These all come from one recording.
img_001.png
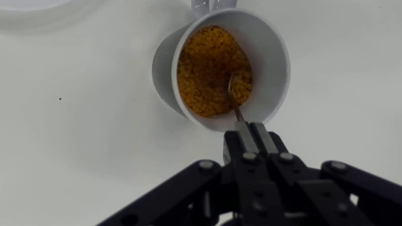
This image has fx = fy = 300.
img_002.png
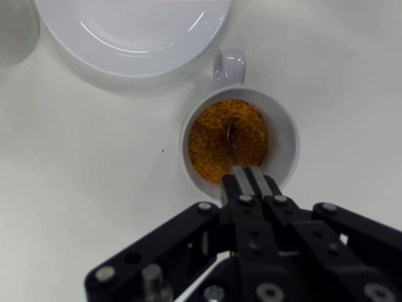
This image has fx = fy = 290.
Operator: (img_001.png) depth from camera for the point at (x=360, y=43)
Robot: Its depth is about 0.357 m.
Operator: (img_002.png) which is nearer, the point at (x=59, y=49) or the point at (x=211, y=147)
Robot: the point at (x=211, y=147)
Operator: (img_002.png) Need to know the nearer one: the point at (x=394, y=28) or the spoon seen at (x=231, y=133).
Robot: Going with the spoon seen at (x=231, y=133).
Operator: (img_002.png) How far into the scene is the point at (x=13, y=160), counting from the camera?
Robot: Close to 0.291 m.
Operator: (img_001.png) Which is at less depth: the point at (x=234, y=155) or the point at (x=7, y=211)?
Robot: The point at (x=234, y=155) is closer to the camera.
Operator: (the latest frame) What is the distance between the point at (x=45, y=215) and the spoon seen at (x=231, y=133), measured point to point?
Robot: 0.221 m or so.
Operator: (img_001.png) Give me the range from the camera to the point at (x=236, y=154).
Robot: Somewhere near 0.132 m.
